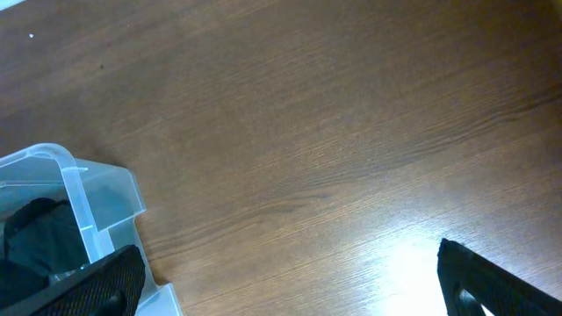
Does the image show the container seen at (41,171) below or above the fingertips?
The container seen at (41,171) appears above the fingertips in the image.

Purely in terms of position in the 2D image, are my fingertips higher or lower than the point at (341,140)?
In the 2D image, the fingertips appear lower than the point at (341,140).

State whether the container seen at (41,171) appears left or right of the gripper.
left

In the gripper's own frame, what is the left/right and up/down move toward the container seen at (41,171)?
Shift 0.244 m to the left and 0.063 m down.

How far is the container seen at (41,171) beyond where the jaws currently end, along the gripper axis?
Estimated 0.183 m.

